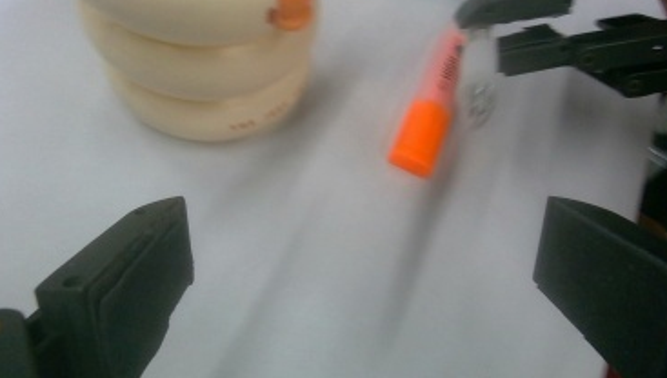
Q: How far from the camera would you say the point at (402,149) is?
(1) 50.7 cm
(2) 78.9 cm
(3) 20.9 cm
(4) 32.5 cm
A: (3) 20.9 cm
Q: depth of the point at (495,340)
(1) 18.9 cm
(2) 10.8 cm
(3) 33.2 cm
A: (1) 18.9 cm
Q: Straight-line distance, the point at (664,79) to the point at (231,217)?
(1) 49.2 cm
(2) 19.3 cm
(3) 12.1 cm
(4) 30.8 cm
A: (2) 19.3 cm
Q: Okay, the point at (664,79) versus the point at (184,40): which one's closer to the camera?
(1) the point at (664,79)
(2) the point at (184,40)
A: (2) the point at (184,40)
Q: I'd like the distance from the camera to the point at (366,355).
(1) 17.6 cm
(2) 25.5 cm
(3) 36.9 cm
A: (1) 17.6 cm
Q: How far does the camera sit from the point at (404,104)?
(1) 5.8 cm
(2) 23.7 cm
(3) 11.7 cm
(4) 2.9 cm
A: (2) 23.7 cm
